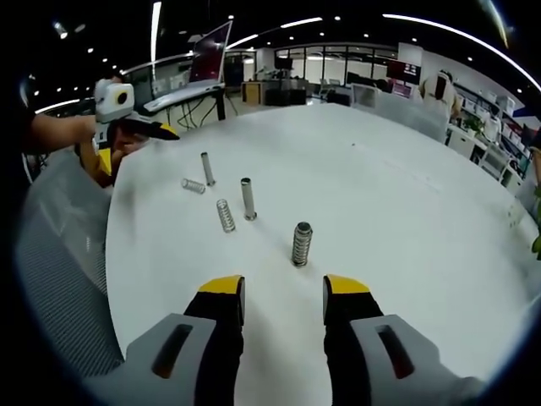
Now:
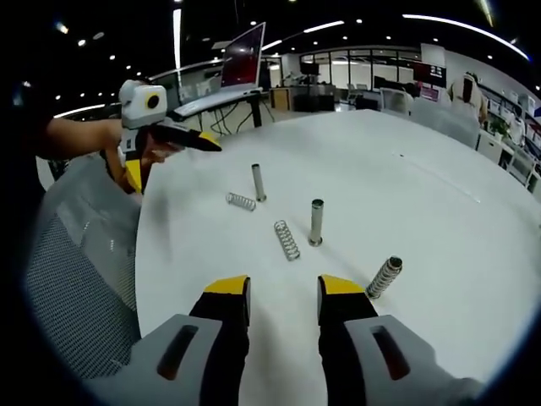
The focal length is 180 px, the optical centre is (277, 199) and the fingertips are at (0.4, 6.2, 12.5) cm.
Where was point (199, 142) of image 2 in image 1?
[160, 133]
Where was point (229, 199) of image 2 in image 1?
[184, 184]
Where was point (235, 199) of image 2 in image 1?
[189, 184]
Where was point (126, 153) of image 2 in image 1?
[99, 144]
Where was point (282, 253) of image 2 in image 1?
[221, 227]
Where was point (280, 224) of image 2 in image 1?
[221, 202]
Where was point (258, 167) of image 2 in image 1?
[206, 156]
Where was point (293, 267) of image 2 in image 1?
[230, 238]
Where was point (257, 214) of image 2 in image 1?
[206, 196]
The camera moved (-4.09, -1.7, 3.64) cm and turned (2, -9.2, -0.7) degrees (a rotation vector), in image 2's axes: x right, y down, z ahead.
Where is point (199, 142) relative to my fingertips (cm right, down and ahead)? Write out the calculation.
In image 1: (160, 133)
Lens distortion: too large to triangulate
Estimated depth ~ 27.3 cm
Right of the camera ~ -13.3 cm
Down from the camera ~ -9.6 cm
Offset = (right, down, depth) - fingertips = (-13.3, -9.6, 27.3) - (0.4, 6.2, 12.5) = (-13.7, -15.8, 14.8) cm
Would the fingertips close on that exact spot? no
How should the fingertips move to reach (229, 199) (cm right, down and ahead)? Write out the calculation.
In image 1: (184, 184)
Lens distortion: too large to triangulate
Estimated depth ~ 27.6 cm
Right of the camera = (x - centre x) * depth / focal length = (229 - 277) * 27.6 / 180 = -7.4 cm
Down from the camera = (y - centre y) * depth / focal length = (199 - 199) * 27.6 / 180 = 0.0 cm
Offset = (right, down, depth) - fingertips = (-7.4, 0.0, 27.6) - (0.4, 6.2, 12.5) = (-7.8, -6.2, 15.1) cm
Would the fingertips close on that exact spot? no
